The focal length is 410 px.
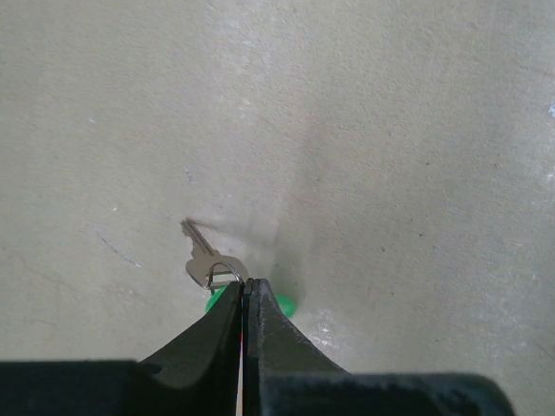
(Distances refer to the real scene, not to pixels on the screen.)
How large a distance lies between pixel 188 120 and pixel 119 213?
6.0 centimetres

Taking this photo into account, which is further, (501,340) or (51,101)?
(51,101)

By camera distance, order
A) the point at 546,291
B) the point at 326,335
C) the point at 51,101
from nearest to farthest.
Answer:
the point at 546,291 → the point at 326,335 → the point at 51,101

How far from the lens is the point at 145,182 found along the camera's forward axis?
0.203 meters

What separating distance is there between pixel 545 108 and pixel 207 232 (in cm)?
14.9

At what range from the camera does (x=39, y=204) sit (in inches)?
8.69

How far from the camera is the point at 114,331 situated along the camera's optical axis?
218 mm

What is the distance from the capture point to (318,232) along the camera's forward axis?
18.3 centimetres

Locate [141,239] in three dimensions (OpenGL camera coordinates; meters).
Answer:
(-0.069, -0.016, -0.207)

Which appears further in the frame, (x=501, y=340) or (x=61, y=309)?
(x=61, y=309)

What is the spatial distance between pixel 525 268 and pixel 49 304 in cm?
23.9

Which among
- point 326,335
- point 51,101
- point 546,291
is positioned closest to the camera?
point 546,291

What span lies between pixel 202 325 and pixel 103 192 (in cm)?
13.5

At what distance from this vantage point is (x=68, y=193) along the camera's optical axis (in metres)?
0.215

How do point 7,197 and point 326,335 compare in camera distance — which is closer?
point 326,335

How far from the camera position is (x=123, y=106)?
201mm

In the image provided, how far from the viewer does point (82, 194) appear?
21.3 centimetres

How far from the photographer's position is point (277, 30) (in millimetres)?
178

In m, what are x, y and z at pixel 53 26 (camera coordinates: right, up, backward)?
(-0.113, 0.092, -0.206)

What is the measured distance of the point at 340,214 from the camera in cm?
18.0

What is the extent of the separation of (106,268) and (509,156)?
0.196 meters

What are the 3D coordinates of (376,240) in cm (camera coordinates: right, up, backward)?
(4.3, -1.4, -17.7)

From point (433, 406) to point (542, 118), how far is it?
0.160 m
